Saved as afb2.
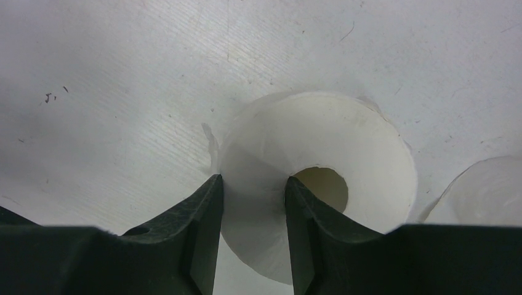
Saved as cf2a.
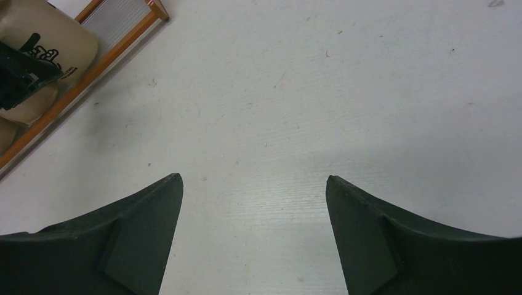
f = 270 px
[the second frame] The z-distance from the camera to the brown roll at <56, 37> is 39.3cm.
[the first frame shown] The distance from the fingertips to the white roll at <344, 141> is 5.3cm.
